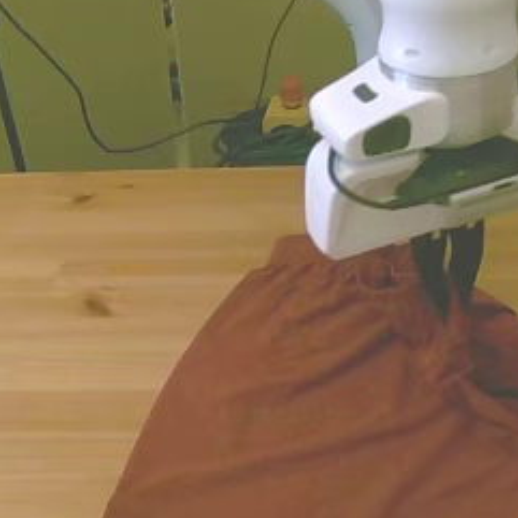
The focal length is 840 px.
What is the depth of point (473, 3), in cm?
46.1
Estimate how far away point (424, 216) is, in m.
0.563
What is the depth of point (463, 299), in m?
0.629
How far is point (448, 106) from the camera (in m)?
0.496
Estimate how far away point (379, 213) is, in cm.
55.0
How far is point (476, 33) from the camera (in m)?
0.476
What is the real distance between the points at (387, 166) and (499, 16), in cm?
10.9
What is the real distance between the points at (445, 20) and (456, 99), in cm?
4.9
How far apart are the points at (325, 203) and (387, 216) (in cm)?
5.1
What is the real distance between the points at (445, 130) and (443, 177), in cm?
5.6
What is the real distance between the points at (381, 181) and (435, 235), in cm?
7.2
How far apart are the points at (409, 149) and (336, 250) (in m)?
0.086
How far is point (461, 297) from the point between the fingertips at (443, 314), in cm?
2.7
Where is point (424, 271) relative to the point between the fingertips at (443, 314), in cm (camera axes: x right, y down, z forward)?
-2.2, -3.5, -3.7
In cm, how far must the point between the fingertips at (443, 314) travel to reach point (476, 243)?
7.2
